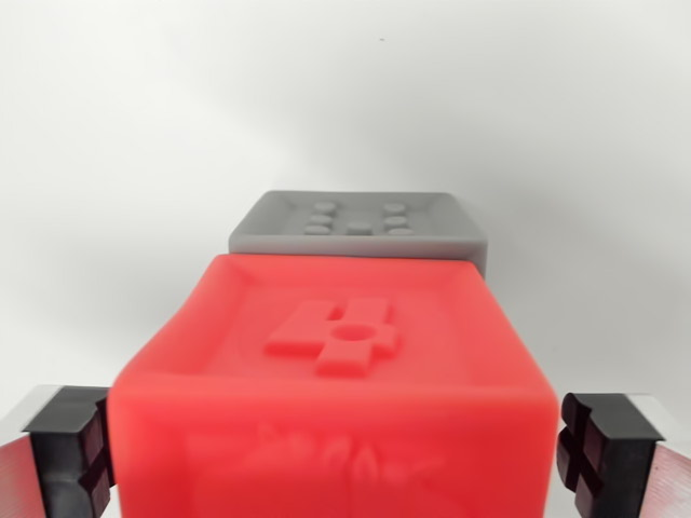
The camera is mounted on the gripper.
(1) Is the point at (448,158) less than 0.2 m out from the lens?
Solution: Yes.
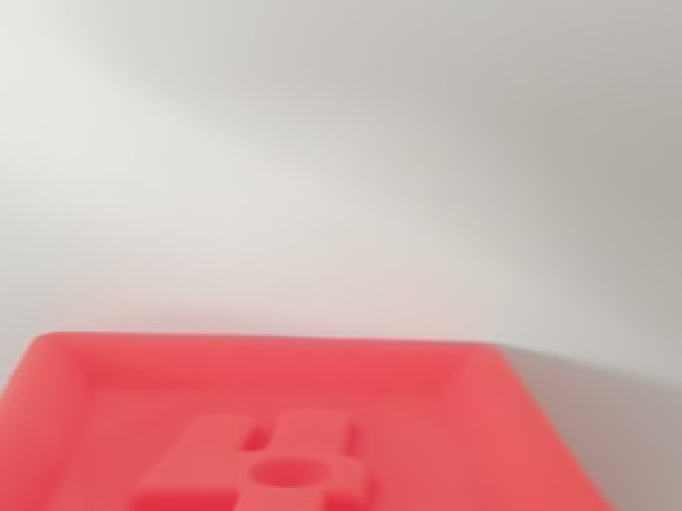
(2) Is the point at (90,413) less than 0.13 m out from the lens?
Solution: Yes.
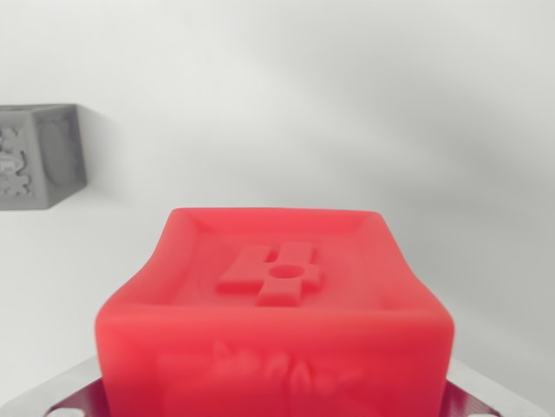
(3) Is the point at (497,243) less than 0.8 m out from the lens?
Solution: Yes.
